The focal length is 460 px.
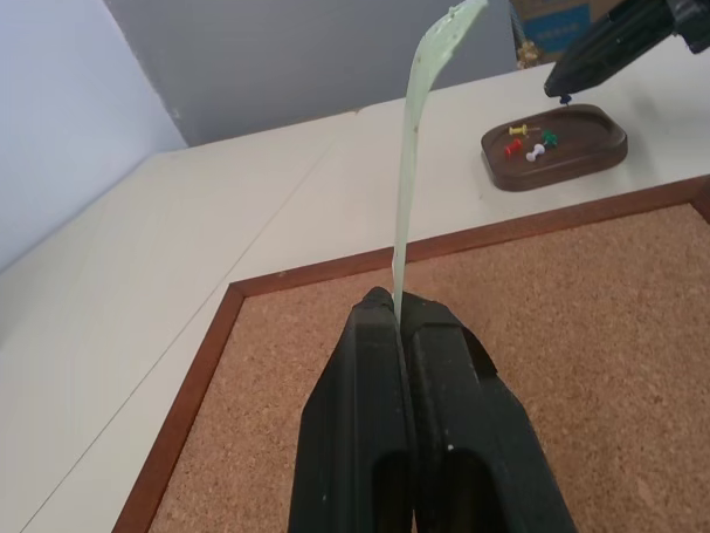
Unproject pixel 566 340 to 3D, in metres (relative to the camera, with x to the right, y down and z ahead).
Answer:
(0.089, 0.031, 0.192)

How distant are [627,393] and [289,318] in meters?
0.175

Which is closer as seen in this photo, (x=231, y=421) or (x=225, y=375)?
(x=231, y=421)

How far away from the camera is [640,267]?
20.8 cm

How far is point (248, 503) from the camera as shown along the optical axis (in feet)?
0.605

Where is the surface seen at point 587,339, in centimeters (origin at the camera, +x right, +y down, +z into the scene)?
(9.6, 3.0, 18.8)

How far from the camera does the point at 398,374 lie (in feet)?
0.216

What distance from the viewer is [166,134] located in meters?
0.818

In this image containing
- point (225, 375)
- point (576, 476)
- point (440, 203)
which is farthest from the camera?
point (440, 203)

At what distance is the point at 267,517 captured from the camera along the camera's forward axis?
0.176 meters

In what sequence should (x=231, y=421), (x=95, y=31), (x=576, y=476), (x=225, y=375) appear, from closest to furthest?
(x=576, y=476), (x=231, y=421), (x=225, y=375), (x=95, y=31)

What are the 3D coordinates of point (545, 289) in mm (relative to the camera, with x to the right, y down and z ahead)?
(91, 11, 218)

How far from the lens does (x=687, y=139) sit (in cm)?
29.3

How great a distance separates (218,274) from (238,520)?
222mm

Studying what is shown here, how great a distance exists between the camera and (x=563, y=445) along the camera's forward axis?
158 mm

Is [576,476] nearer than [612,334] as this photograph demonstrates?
Yes

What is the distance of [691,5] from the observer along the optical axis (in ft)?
0.749

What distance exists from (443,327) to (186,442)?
19.2cm

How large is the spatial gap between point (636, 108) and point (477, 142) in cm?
12.1

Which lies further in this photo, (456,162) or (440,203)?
(456,162)

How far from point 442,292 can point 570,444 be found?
0.335ft

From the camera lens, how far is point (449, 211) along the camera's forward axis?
1.068 feet

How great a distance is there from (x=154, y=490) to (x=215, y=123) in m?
0.707
